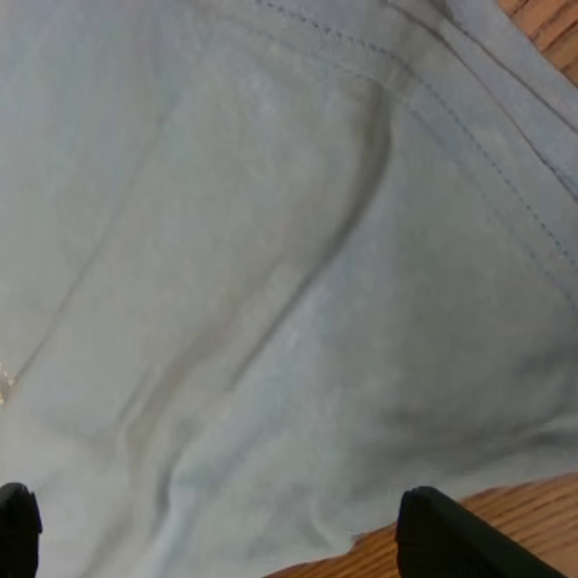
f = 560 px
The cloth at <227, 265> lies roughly 0.111 m from the fingertips.
